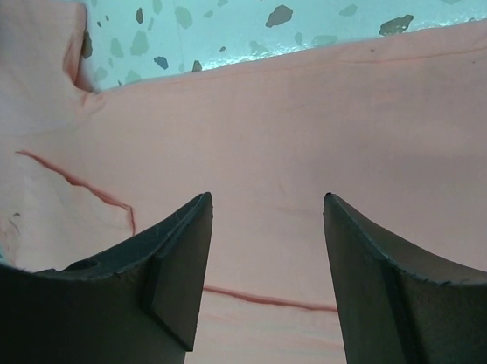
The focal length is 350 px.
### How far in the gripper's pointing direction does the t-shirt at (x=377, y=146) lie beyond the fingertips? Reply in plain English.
In the pointing direction, the distance still to close between the jaws and the t-shirt at (x=377, y=146) is 0.069 m.

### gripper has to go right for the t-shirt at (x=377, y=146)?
yes

